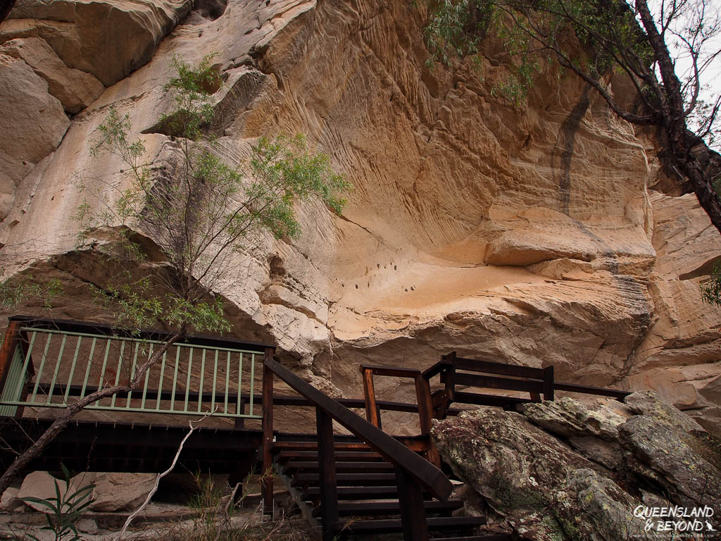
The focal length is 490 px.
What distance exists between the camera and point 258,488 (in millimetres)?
6805

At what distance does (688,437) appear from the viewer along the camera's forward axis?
4.23 m

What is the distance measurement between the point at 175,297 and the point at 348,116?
6063 mm

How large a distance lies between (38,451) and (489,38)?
11923mm

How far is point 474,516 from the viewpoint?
10.6 ft

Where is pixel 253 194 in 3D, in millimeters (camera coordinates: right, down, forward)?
(-1212, -862, 5539)

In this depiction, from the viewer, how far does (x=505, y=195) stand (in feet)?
40.2

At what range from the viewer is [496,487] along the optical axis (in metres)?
3.34

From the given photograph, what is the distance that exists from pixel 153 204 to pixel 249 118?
3.14 meters

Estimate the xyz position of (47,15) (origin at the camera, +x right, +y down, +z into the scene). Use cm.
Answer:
(-540, -440, 847)

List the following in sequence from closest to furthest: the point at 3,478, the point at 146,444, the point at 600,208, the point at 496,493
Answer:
1. the point at 3,478
2. the point at 496,493
3. the point at 146,444
4. the point at 600,208

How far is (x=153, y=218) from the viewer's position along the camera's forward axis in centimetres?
593

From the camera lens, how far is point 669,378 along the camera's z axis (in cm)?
934

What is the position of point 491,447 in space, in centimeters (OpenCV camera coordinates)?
(96, 130, 360)

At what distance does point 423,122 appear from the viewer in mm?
11344

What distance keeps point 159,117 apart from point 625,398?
7324 mm

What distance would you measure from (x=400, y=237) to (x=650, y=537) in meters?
8.27

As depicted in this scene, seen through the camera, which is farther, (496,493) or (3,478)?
(496,493)

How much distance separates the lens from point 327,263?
876 centimetres

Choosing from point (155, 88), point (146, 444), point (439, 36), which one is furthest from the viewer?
point (439, 36)

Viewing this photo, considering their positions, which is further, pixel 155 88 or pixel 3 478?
pixel 155 88

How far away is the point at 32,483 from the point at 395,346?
5.26m

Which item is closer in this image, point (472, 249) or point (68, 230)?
point (68, 230)
